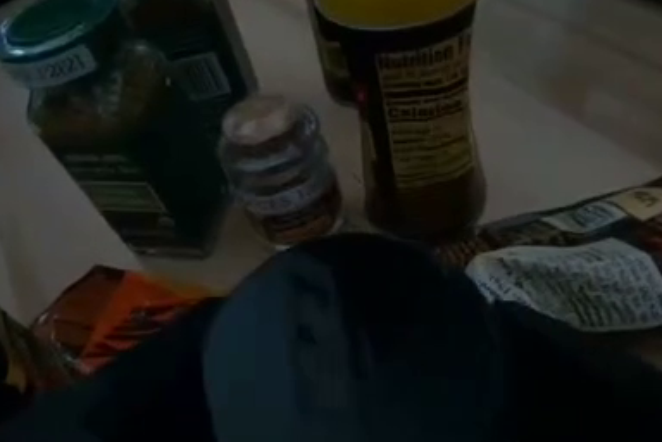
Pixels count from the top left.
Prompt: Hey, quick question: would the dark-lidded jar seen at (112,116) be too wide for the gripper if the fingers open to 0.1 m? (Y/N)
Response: N

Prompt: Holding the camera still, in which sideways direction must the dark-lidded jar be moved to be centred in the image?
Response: right

